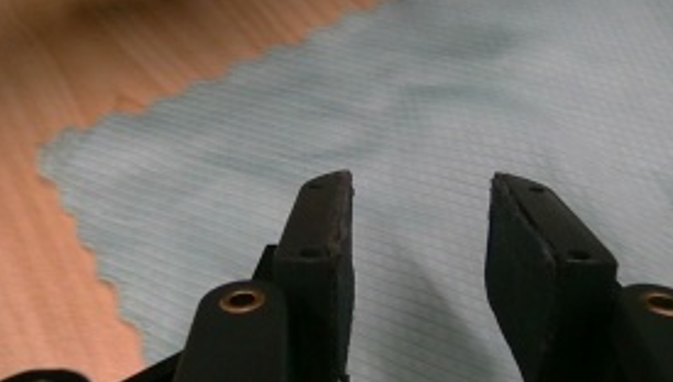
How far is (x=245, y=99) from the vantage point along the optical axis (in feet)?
0.564

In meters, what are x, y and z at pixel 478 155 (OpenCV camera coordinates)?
(0.040, -0.010, 0.148)

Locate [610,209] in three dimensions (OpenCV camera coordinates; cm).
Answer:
(7.1, 0.5, 13.2)

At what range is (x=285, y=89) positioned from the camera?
172 mm

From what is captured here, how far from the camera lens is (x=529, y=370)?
0.074 meters

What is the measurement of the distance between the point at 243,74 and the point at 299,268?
0.393 feet

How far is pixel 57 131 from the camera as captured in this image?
0.175 metres

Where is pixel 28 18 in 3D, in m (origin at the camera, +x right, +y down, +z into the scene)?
(-0.116, -0.065, 0.211)

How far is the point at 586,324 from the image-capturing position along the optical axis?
0.225ft

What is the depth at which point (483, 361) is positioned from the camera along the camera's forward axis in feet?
0.380

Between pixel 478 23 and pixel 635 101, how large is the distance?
0.188ft

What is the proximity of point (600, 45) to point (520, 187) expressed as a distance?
0.341 ft

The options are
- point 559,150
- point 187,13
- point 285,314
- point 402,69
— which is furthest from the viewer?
point 187,13

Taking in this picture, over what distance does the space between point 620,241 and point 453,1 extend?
104 millimetres

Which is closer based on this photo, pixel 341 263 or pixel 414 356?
pixel 341 263

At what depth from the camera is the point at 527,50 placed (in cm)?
16.8

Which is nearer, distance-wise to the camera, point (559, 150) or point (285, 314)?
point (285, 314)

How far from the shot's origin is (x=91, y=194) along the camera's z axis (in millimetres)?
158

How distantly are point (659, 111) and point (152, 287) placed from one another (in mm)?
148

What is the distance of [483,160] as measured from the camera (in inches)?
5.77

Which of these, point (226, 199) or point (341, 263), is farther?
point (226, 199)

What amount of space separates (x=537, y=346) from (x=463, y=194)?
7.2 centimetres

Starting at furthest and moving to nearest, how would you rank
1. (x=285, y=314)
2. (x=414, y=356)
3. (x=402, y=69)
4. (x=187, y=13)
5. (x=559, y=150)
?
(x=187, y=13)
(x=402, y=69)
(x=559, y=150)
(x=414, y=356)
(x=285, y=314)
